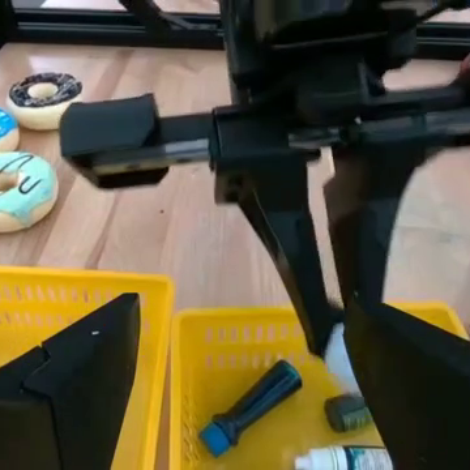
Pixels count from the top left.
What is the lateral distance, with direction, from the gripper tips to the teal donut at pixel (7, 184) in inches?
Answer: 6.6 inches left
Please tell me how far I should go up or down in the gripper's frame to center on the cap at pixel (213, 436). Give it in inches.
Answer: 4.6 inches down
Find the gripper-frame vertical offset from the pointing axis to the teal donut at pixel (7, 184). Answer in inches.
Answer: 0.9 inches down
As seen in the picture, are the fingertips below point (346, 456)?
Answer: no
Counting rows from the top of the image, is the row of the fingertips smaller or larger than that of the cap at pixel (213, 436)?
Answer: smaller
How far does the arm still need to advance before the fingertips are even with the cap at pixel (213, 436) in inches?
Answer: 2.9 inches
